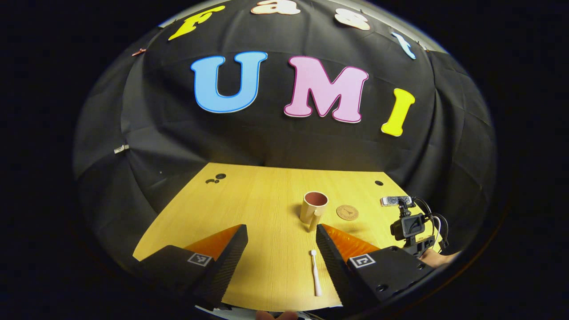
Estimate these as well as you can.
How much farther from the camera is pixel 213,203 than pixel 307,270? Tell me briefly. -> 0.199 m, approximately.
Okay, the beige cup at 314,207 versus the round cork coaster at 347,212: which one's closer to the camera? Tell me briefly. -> Looks like the beige cup.
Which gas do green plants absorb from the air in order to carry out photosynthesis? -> Carbon dioxide
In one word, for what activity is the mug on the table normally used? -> Drinking
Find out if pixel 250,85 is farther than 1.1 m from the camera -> Nope.
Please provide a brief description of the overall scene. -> A wide-angle view shows a light wooden table in front of a black cloth backdrop decorated with colourful letters. Several small items rest on the table, and two gripper fingers reach in from the lower part of the view.
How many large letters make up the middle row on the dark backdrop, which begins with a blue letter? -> Three letters
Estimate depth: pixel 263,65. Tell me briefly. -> Around 0.424 m.
